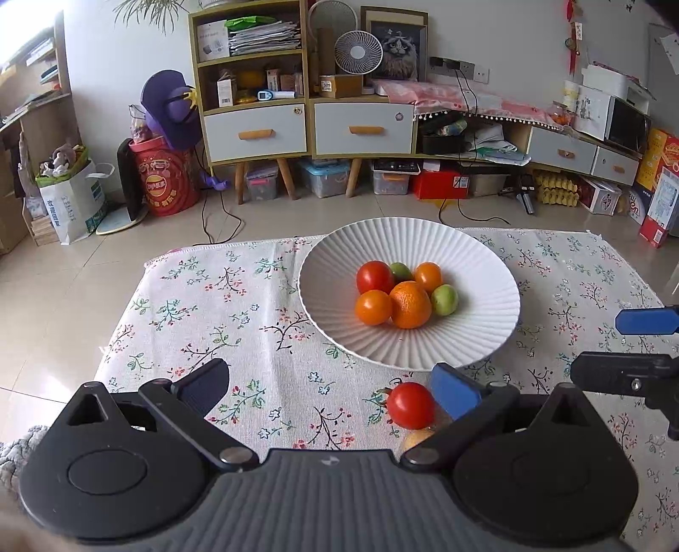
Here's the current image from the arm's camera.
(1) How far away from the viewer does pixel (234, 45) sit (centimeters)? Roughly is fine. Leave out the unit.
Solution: 76
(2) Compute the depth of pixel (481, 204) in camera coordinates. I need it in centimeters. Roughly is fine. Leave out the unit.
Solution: 117
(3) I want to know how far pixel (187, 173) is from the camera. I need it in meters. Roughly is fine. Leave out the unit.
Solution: 1.13
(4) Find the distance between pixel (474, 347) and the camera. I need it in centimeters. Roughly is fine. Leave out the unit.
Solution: 23
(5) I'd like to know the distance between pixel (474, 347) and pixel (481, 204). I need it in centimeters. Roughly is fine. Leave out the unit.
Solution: 115
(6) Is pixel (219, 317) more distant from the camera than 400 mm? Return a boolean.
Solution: False
